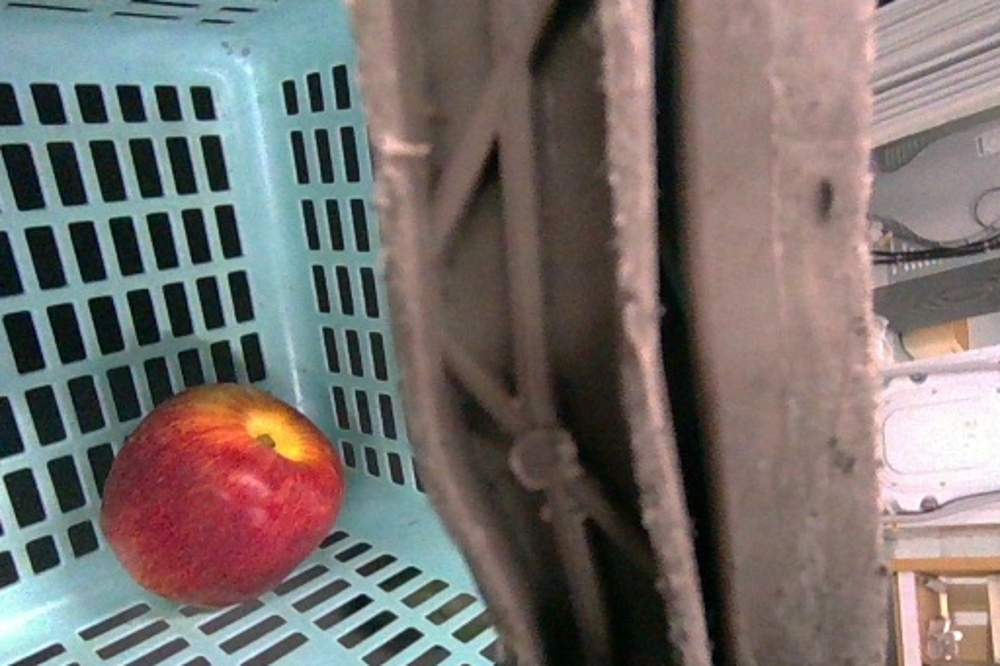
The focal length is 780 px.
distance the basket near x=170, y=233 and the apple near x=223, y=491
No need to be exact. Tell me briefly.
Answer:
Roughly 5 inches.
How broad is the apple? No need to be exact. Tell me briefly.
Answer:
Maybe 3 inches.
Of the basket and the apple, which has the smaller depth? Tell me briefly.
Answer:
That would be the apple.
